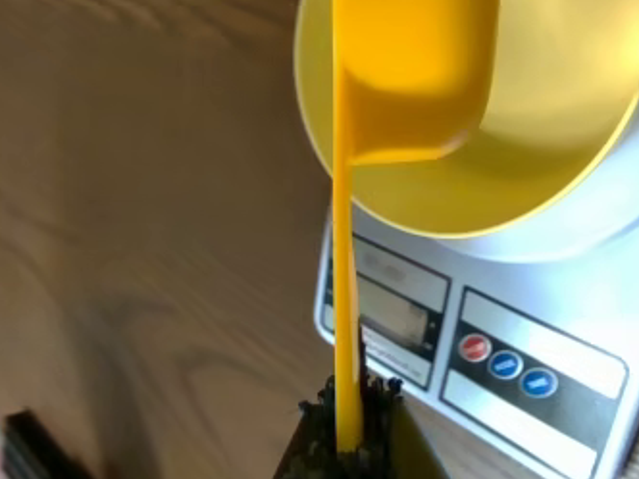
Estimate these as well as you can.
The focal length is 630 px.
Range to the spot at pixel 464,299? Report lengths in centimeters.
About 25.0cm

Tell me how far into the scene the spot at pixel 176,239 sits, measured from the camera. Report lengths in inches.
About 16.7in

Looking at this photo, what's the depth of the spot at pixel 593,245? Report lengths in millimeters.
About 203mm

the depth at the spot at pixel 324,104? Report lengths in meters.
About 0.218m

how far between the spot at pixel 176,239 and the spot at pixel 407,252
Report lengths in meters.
About 0.207m

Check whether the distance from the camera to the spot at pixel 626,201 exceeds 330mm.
Nope

